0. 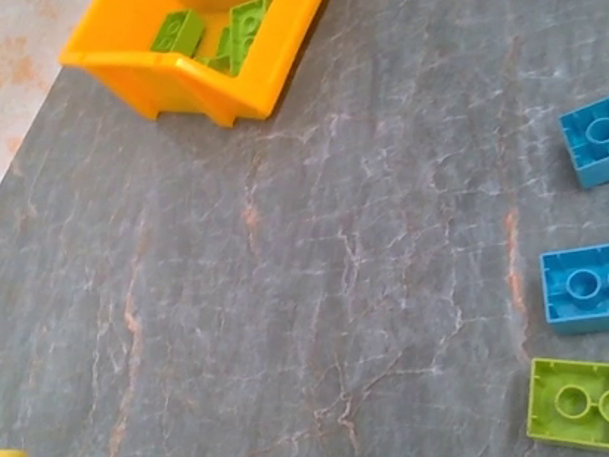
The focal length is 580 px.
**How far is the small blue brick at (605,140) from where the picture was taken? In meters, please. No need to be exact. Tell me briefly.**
Around 0.26 m.

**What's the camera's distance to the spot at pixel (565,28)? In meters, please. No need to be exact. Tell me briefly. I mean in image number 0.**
Maybe 0.32 m.

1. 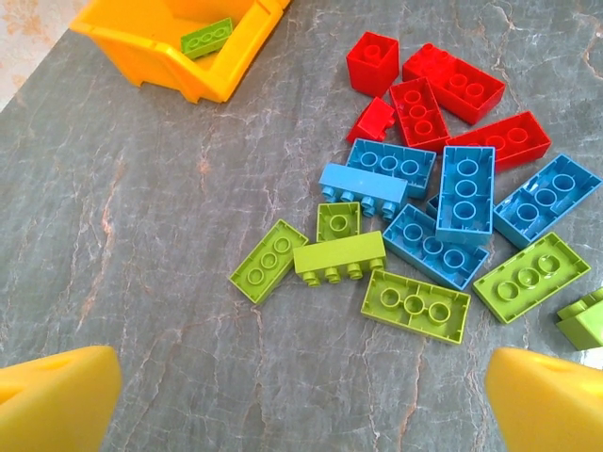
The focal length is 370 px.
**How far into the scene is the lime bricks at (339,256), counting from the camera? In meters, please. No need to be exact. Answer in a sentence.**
That's 0.26 m.

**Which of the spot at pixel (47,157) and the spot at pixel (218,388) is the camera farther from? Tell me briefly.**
Probably the spot at pixel (47,157).

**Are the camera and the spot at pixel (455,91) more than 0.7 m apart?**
no

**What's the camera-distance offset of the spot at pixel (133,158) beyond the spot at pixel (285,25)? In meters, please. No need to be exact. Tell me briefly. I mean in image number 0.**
0.09 m.

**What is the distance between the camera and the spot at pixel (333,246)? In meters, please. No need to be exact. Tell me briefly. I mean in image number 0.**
Approximately 0.34 m.

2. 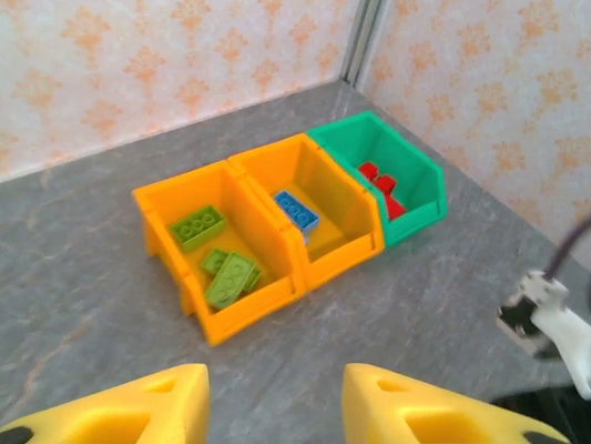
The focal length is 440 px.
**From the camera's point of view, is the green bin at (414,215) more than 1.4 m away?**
no

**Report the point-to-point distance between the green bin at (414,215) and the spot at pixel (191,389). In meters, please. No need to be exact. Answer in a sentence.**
They're about 0.52 m apart.

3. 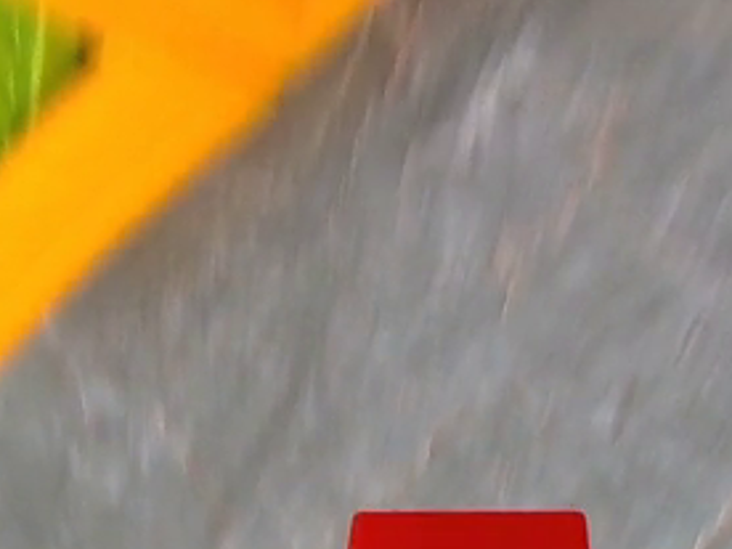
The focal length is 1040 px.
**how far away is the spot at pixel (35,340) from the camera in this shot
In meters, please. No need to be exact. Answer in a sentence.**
It's 0.29 m away.

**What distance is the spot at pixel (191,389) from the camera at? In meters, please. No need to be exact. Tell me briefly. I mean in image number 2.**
0.08 m from the camera.

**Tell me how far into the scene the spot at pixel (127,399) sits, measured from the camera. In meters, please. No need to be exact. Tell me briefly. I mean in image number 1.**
0.29 m, roughly.

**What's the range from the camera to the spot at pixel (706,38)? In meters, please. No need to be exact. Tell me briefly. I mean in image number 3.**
Depth: 0.18 m.

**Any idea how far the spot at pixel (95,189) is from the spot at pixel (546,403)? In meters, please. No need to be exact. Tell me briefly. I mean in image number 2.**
Looks like 0.53 m.

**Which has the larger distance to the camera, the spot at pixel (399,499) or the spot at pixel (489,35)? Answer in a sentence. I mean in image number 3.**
It's the spot at pixel (399,499).

